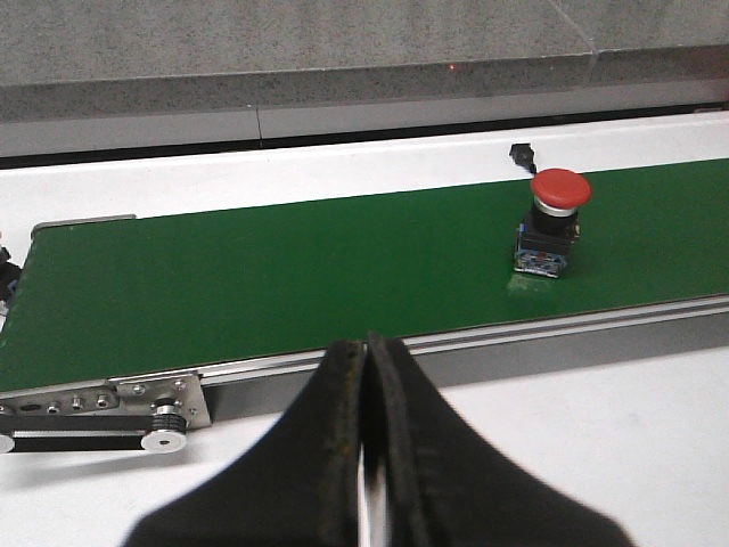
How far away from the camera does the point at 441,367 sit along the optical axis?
43.7 centimetres

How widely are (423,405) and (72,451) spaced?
0.381 metres

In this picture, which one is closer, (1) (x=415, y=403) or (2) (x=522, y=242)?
(1) (x=415, y=403)

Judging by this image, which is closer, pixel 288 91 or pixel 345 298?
pixel 345 298

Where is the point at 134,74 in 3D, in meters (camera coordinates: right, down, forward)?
(-0.226, -0.170, 0.552)

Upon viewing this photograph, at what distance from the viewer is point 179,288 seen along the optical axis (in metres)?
0.397

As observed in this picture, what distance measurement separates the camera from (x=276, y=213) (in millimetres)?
454

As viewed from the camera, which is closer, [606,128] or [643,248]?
[643,248]

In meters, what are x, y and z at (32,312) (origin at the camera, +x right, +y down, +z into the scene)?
(-0.225, 0.044, 0.380)

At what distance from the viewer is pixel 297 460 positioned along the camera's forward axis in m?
0.069

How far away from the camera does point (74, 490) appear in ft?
1.199

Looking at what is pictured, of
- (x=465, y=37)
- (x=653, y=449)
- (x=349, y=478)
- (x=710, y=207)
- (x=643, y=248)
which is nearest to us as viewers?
(x=349, y=478)

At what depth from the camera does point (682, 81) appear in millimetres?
664

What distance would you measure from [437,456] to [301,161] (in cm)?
56.9

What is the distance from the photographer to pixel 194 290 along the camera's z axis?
1.301 ft

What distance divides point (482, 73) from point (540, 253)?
28.4 cm

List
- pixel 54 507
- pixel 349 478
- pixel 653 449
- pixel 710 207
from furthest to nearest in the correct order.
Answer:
pixel 710 207
pixel 653 449
pixel 54 507
pixel 349 478

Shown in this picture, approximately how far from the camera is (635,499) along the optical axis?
36.7 cm

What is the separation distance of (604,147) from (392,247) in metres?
0.357

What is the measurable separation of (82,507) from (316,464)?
365 mm

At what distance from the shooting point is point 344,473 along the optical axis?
0.066 meters

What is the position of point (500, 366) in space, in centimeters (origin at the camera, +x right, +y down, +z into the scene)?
(10.6, 9.2, 43.8)

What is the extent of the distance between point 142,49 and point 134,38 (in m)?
0.031
